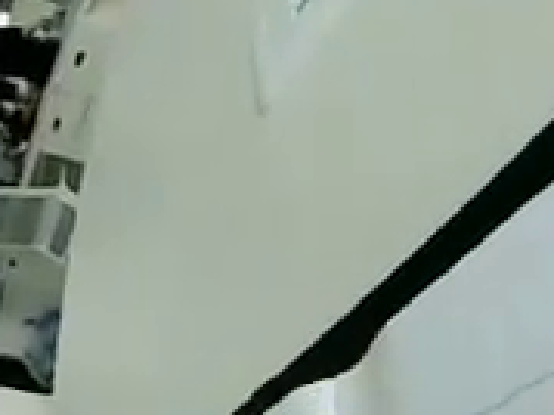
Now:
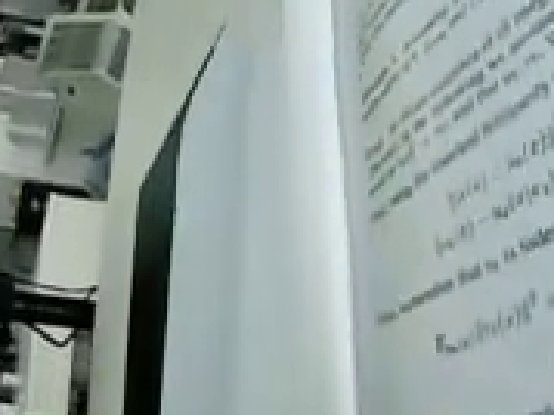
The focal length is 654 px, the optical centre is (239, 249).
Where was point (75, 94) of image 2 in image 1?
[17, 267]
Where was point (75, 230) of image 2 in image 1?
out of view
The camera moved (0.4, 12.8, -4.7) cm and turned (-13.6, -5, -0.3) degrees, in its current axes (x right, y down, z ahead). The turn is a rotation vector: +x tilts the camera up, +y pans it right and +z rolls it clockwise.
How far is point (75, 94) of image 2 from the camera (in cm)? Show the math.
Same point in image 1: (17, 267)
Lens distortion: too large to triangulate
Estimated depth ≈ 348.5 cm
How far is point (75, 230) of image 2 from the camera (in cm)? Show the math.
Same point in image 1: out of view, so can't triangulate
Estimated depth ≈ 207.4 cm
